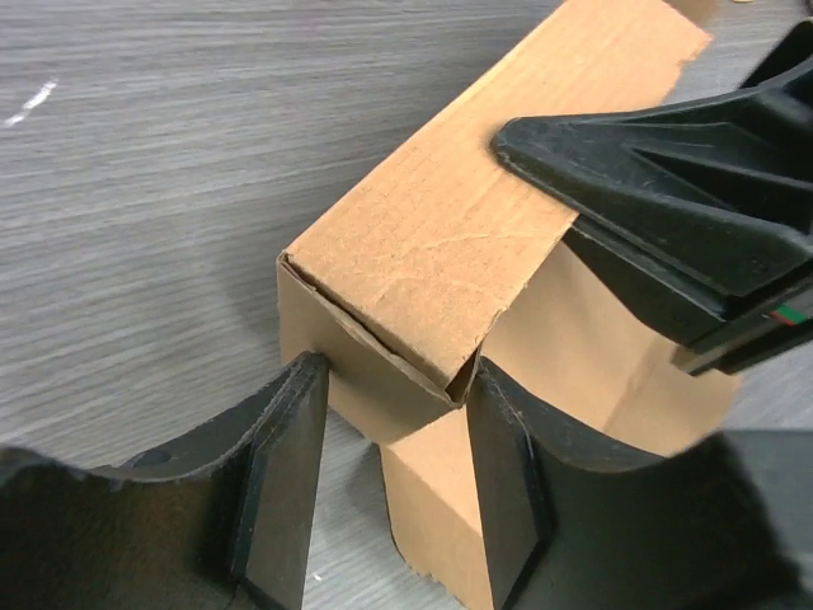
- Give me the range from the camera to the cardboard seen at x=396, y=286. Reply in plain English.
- Measured from the camera, the cardboard seen at x=396, y=286 is 116mm away.
